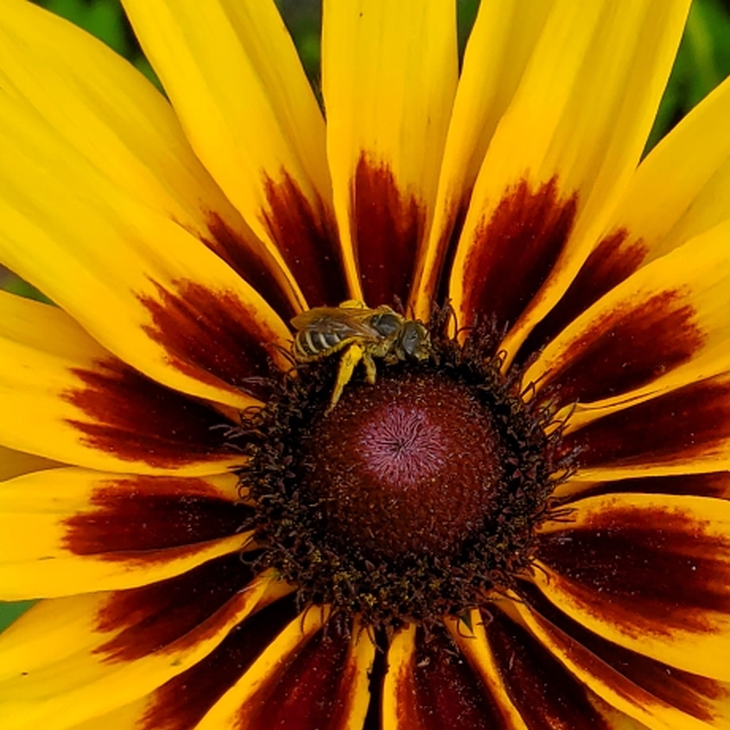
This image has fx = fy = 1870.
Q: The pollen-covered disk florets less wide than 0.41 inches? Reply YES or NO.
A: NO
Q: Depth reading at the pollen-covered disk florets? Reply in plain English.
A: About 4.7 inches from the camera.
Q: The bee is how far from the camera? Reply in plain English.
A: Roughly 4.7 inches.
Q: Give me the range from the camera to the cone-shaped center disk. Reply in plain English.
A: 4.7 inches.
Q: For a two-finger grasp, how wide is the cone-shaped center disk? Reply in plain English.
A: Best guess: 0.5 inches.
